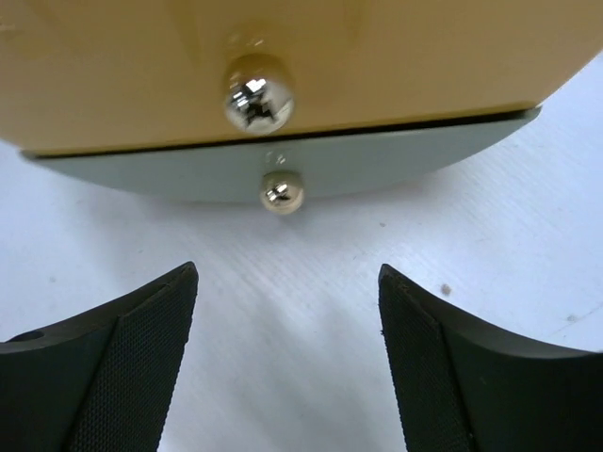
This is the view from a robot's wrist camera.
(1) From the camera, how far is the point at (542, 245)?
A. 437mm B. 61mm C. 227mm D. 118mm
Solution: C
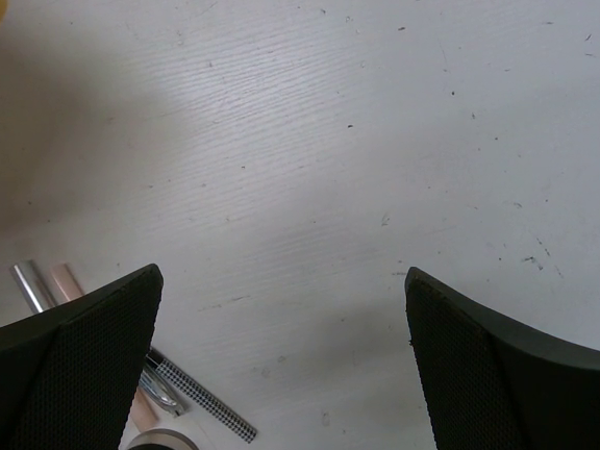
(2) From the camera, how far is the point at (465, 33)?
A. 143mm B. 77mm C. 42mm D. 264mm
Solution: D
